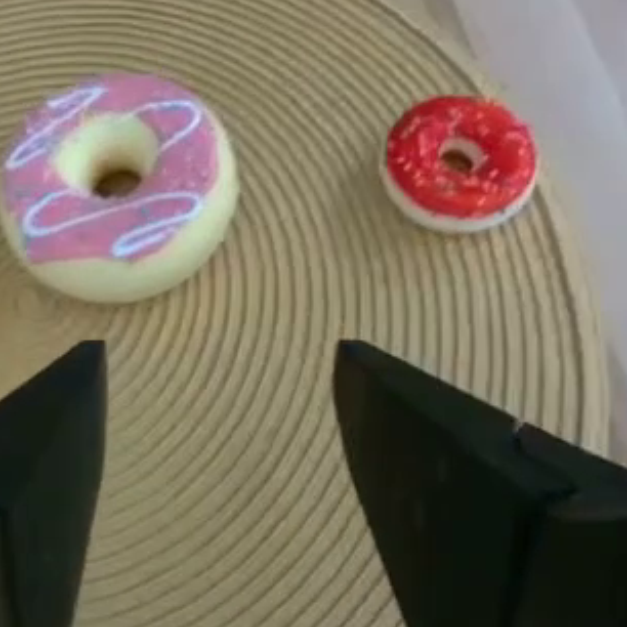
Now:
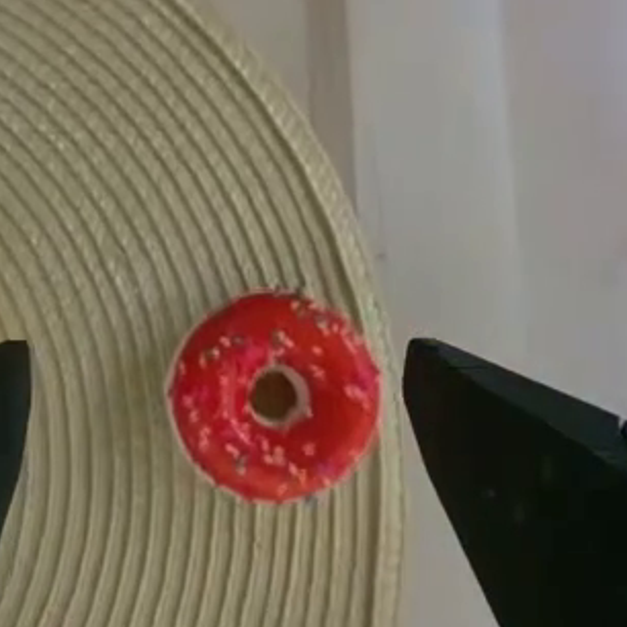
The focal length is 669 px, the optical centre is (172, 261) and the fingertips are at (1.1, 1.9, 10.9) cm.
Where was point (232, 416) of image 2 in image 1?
[434, 164]
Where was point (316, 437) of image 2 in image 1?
[497, 166]
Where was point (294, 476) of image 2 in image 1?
[488, 191]
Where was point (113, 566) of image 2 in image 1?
[369, 308]
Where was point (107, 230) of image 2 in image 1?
[312, 101]
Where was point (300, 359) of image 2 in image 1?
[470, 124]
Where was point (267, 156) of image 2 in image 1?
[407, 42]
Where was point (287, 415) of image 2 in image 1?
[471, 169]
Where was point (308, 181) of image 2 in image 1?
[440, 50]
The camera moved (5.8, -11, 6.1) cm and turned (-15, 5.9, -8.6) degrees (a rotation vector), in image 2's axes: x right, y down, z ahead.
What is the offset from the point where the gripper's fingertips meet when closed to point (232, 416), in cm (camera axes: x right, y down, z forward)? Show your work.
Same point in image 1: (434, 164)
Lens distortion: small
With the camera's turn undone = (434, 164) rotated by (15, -5.9, 8.6) degrees = (397, 19)
Parallax in y = 19 - 416 = -397 px
Pixels from centre = 19 - 261 = -242 px
Depth = (focal length * move down - pixels from centre * move ahead) / parallax = (669 * (-11) - (-242) * 6.1) / (-397) = (-7359 - (-1476.2)) / (-397) = -5882.8 / (-397) = 14.8 cm
Right of the camera = (x - centre x) * depth / focal length = (232 - 172) * 14.8 / 669 = 1.3 cm
Down from the camera = (y - centre y) * depth / focal length = (416 - 261) * 14.8 / 669 = 3.4 cm
From the fingertips = (right, down, depth) - fingertips = (1.3, 3.4, 14.8) - (1.1, 1.9, 10.9) = (0.2, 1.5, 3.9) cm
Between the fingers? no
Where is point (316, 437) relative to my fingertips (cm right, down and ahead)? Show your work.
Same point in image 1: (497, 166)
Lens distortion: small
With the camera's turn undone = (497, 166) rotated by (15, -5.9, 8.6) degrees = (457, 33)
Parallax in y = 33 - 437 = -404 px
Pixels from centre = 33 - 261 = -228 px
Depth = (focal length * move down - pixels from centre * move ahead) / parallax = (669 * (-11) - (-228) * 6.1) / (-404) = (-7359 - (-1390.8)) / (-404) = -5968.2 / (-404) = 14.8 cm
Right of the camera = (x - centre x) * depth / focal length = (316 - 172) * 14.8 / 669 = 3.2 cm
Down from the camera = (y - centre y) * depth / focal length = (437 - 261) * 14.8 / 669 = 3.9 cm
From the fingertips = (right, down, depth) - fingertips = (3.2, 3.9, 14.8) - (1.1, 1.9, 10.9) = (2.1, 2.0, 3.9) cm
Between the fingers? no
